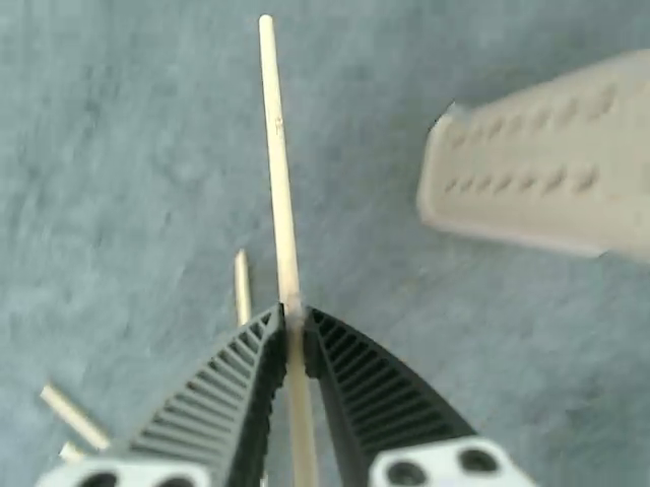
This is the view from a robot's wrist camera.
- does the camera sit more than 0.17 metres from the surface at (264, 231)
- Yes.
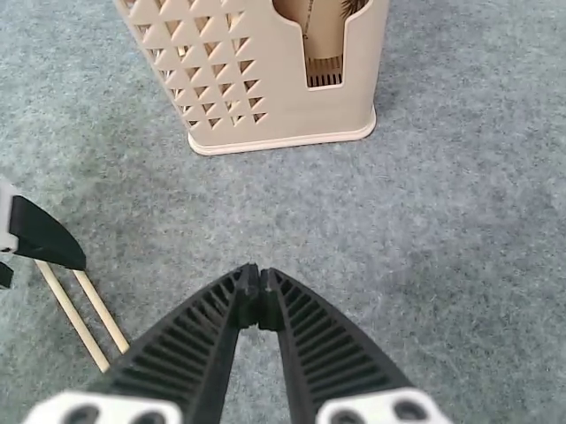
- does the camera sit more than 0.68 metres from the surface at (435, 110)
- No.
